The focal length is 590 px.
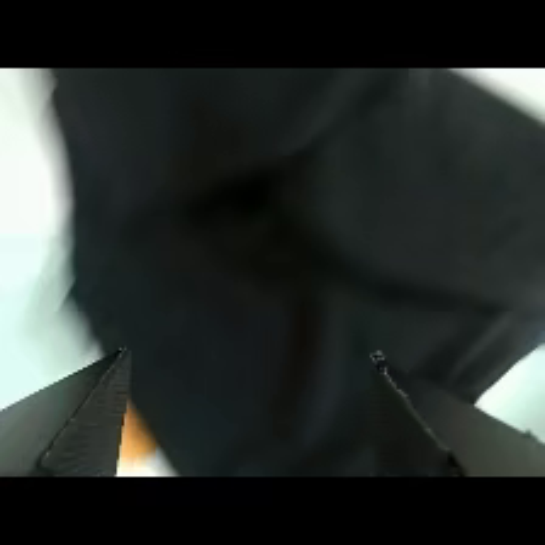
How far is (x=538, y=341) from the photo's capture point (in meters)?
0.508

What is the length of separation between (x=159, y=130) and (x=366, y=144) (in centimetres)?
13.3

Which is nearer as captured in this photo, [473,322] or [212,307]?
[212,307]

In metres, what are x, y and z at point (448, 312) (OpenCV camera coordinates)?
(0.145, 0.023, 0.434)

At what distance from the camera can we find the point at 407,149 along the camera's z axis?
0.372 m

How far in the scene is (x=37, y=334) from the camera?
0.280 metres

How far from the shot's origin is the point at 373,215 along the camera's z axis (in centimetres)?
37.0

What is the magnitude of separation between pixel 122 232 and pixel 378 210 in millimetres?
167

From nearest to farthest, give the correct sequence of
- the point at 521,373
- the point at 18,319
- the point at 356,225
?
the point at 18,319 < the point at 356,225 < the point at 521,373

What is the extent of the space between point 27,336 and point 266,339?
13.6 cm

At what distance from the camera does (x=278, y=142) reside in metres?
0.321

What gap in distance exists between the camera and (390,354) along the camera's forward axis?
411 millimetres

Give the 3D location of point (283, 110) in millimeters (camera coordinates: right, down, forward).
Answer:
(16, -93, 318)

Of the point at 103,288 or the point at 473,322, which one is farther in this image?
the point at 473,322

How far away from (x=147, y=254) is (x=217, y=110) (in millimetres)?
81

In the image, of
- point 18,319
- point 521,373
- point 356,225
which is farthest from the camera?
point 521,373

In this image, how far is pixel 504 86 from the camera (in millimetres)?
406

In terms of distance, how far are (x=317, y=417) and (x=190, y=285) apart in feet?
0.453

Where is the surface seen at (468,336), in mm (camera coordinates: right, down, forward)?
(167, 43, 454)

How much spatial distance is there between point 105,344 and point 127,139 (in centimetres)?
10.3

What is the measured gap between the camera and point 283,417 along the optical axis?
1.223 feet

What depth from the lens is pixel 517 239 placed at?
1.491 ft

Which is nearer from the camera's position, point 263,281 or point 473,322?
point 263,281
